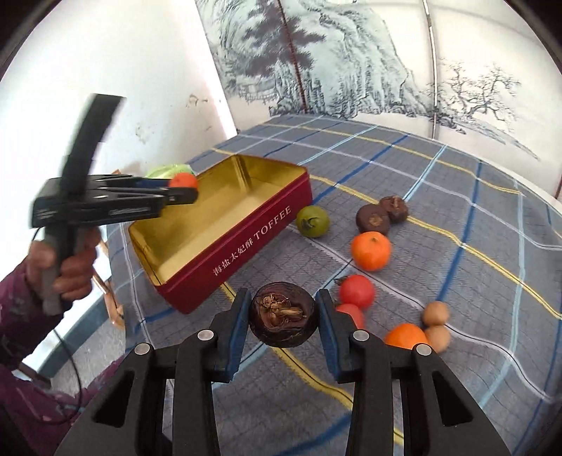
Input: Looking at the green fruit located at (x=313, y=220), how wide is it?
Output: 4 cm
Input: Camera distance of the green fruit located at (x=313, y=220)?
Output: 23 cm
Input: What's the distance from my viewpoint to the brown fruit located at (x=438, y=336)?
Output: 12 cm
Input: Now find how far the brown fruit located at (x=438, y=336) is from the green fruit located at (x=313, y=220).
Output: 17 cm
